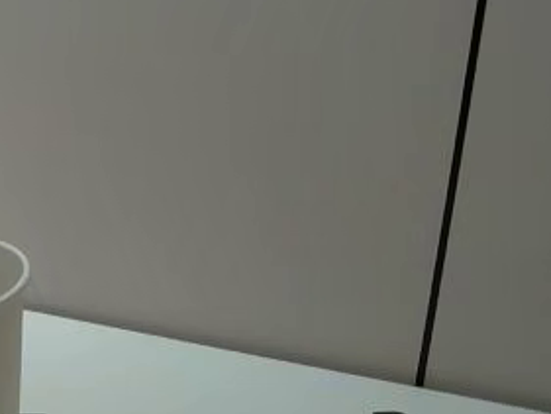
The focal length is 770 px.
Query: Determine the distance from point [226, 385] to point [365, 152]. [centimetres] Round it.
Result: around 15 cm
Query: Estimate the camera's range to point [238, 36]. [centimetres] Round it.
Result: around 41 cm
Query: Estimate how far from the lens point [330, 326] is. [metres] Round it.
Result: around 0.46 m
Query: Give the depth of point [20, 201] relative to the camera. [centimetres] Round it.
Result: around 48 cm
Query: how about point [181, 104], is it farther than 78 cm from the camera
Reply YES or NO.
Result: NO
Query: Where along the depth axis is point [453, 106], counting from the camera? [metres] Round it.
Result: around 0.40 m
